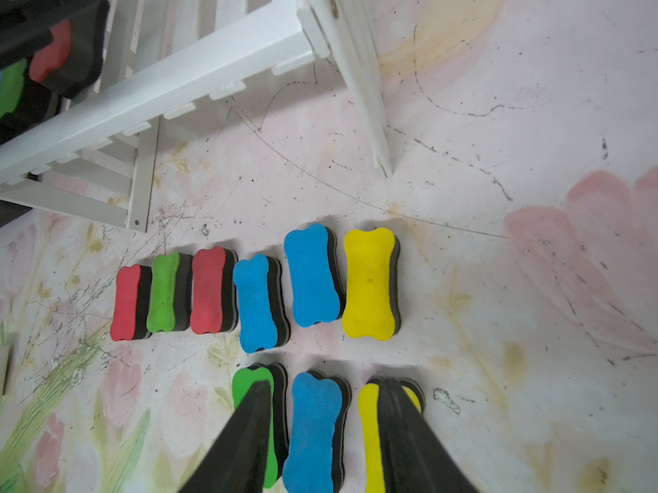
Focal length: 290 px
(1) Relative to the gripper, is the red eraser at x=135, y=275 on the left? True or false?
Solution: true
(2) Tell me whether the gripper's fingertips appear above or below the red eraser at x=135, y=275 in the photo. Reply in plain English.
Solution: In the photo, the gripper's fingertips are below the red eraser at x=135, y=275.
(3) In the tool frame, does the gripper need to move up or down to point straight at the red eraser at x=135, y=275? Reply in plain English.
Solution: To aim directly at the red eraser at x=135, y=275, the end effector must shift, in its own frame, down.
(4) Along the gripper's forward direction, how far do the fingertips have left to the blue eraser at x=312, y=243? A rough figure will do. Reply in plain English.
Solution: The blue eraser at x=312, y=243 lies ahead of the gripper tips, along the gripper axis, by 13 centimetres.
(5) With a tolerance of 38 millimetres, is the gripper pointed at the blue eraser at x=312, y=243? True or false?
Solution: true
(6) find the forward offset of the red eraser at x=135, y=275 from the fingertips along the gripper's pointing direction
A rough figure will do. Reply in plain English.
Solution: The forward offset of the red eraser at x=135, y=275 from the gripper's fingertips along the gripper's pointing direction is 18 centimetres.
